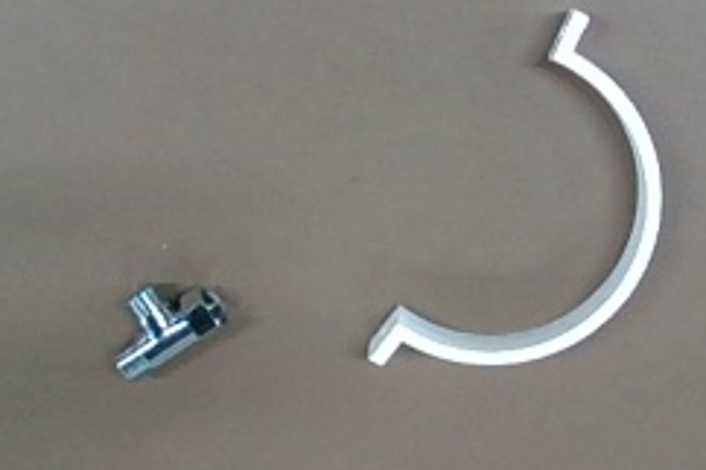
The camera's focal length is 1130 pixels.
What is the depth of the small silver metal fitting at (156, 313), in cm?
55.7
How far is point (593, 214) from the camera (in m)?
0.552
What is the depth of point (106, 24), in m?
0.546
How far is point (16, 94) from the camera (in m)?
0.552
